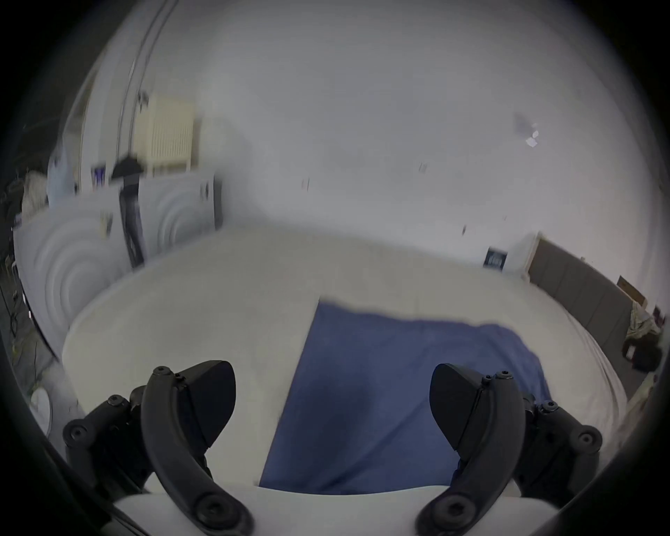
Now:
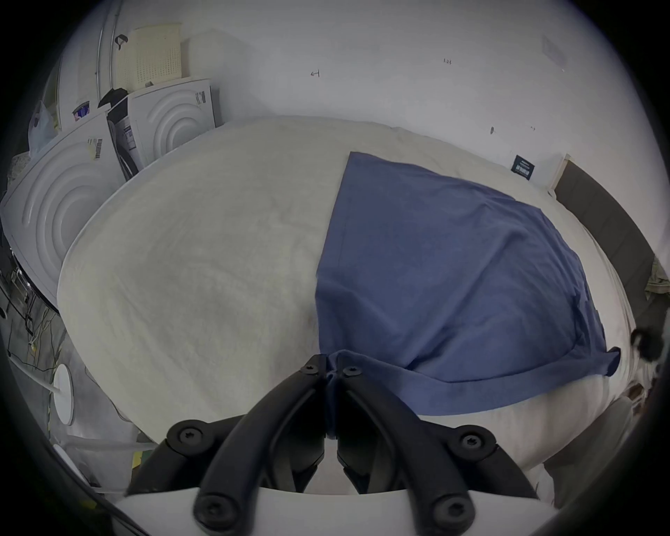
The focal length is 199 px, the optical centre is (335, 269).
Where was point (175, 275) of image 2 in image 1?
hidden
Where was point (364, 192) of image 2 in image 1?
[321, 353]
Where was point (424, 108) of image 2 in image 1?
[400, 222]
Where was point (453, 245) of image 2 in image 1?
[384, 401]
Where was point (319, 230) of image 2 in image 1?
[282, 392]
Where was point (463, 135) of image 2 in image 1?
[436, 243]
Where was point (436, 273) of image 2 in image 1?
[362, 427]
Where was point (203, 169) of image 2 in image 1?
[198, 298]
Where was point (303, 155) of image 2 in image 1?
[280, 301]
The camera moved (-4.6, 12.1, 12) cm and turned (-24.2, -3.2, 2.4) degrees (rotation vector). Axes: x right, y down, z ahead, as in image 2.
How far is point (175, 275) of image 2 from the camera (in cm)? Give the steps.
Match in image 1: hidden, so can't triangulate
Depth by eye ≈ 17.7 cm
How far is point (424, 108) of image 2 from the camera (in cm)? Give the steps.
Match in image 1: (400, 222)
Lens distortion: too large to triangulate
Depth by eye ≈ 72.2 cm
